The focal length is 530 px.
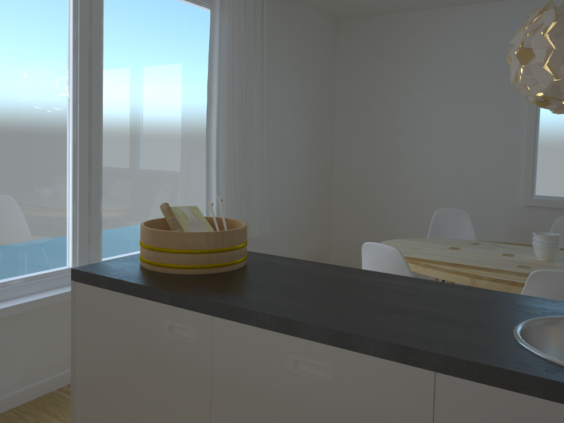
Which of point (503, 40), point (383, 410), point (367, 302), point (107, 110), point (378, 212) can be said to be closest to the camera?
point (383, 410)

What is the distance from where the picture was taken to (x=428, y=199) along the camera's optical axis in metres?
5.11

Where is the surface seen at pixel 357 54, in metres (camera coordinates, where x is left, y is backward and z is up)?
(-0.78, -5.35, 1.63)

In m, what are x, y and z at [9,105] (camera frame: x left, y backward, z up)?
(1.39, -2.64, 0.54)

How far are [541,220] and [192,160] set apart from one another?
305 cm

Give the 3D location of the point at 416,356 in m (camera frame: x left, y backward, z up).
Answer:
(-0.29, -1.15, -0.31)

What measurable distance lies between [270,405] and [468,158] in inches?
159

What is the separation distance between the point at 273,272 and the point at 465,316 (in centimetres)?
65

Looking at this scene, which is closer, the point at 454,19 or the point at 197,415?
the point at 197,415

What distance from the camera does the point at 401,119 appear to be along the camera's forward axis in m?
5.18

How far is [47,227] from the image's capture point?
2.91m

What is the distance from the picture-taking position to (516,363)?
1.08 meters

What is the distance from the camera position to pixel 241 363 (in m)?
1.40

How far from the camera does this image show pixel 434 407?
3.73 ft

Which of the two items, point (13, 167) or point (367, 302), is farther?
point (13, 167)

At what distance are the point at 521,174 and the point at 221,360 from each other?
13.2ft

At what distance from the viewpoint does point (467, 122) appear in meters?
4.85

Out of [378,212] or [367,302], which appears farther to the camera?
[378,212]

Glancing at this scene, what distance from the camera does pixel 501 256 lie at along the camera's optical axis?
10.6 feet

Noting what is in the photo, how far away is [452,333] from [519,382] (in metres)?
0.21

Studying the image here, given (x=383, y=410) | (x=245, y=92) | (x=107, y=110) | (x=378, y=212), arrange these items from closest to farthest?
(x=383, y=410) < (x=107, y=110) < (x=245, y=92) < (x=378, y=212)

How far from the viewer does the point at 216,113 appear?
3785 millimetres

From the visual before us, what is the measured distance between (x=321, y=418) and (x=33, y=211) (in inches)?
84.9
